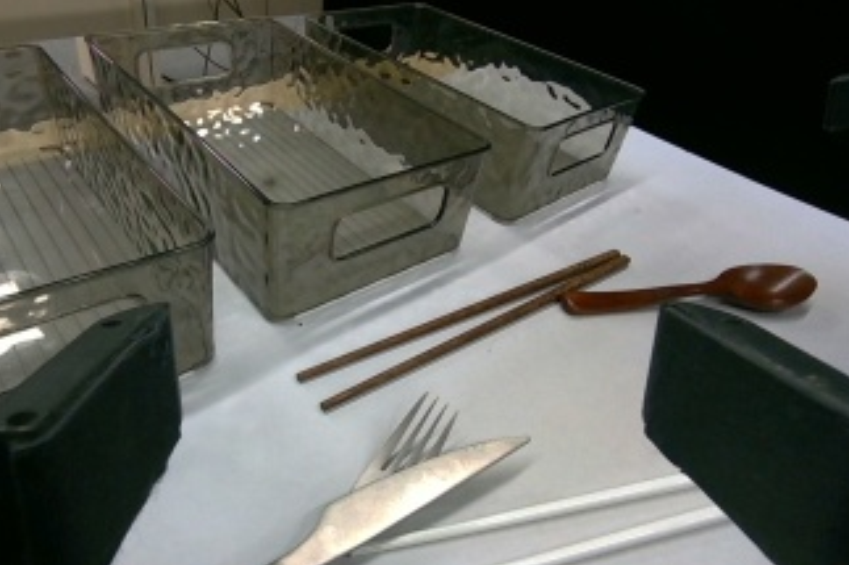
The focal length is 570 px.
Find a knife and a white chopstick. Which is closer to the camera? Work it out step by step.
Knife: at (361, 513), depth ≈ 22.4 cm
White chopstick: at (703, 519), depth ≈ 25.1 cm
Compare the depths: 22.4 < 25.1
Closer to the camera: knife
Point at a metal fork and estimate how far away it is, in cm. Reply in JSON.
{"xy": [408, 448], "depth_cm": 25.9}
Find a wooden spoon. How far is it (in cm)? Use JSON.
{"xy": [760, 287], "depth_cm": 36.5}
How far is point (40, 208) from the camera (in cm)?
36.0
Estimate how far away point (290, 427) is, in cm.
26.2
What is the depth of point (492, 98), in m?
0.559
